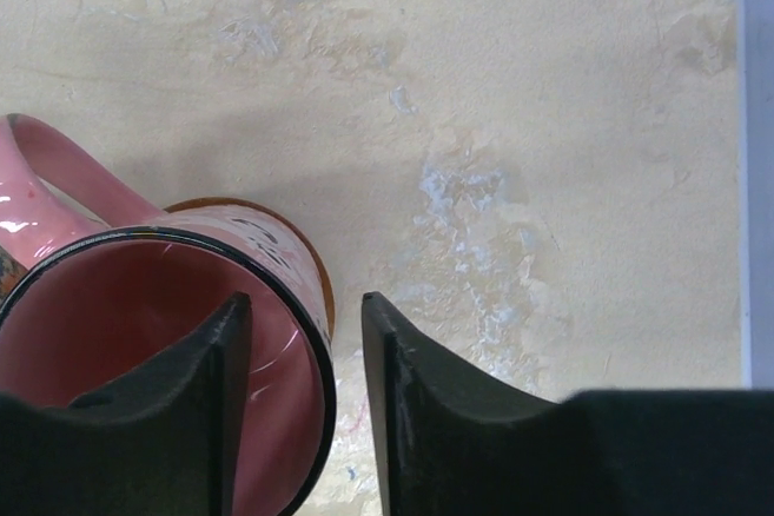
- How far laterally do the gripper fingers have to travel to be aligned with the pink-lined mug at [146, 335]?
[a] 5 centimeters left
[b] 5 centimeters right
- a
